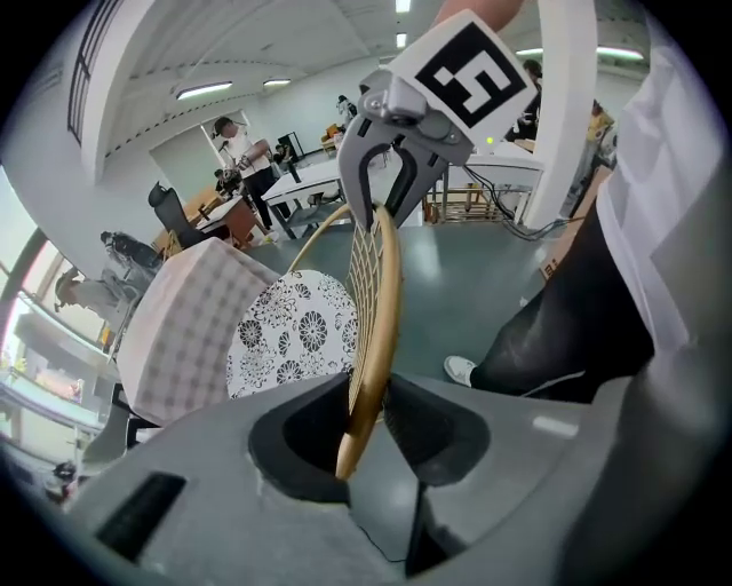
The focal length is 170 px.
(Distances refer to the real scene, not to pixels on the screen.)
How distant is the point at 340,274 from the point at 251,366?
851 mm

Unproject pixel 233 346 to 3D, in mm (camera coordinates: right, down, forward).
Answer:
(-387, 170, 420)

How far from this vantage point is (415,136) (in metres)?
0.12

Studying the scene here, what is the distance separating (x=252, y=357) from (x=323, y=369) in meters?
0.23

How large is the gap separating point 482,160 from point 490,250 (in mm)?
563

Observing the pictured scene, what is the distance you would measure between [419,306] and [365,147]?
2.772 feet

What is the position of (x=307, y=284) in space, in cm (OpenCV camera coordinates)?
(-16.1, -1.1, 46.0)

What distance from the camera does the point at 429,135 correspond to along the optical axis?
0.11 meters

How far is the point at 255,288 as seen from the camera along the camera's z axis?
65.0 cm

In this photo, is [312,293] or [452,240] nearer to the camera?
[312,293]

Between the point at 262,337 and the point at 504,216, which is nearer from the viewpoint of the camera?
the point at 262,337

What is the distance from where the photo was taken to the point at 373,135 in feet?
0.38

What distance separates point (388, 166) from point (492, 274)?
2.84m

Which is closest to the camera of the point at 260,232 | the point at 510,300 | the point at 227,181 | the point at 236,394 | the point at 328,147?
the point at 236,394

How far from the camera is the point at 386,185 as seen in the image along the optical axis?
2.32 meters

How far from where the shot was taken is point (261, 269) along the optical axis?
681mm

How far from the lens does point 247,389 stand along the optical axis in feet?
1.11

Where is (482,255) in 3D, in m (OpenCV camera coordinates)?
(0.748, -0.211, 0.974)

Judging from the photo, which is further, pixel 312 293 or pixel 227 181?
pixel 227 181

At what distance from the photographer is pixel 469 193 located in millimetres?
1083

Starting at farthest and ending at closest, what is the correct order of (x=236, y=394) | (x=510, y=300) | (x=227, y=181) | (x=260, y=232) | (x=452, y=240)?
(x=227, y=181), (x=260, y=232), (x=452, y=240), (x=510, y=300), (x=236, y=394)

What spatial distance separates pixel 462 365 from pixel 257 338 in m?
0.76

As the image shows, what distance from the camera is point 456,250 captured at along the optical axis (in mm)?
1045
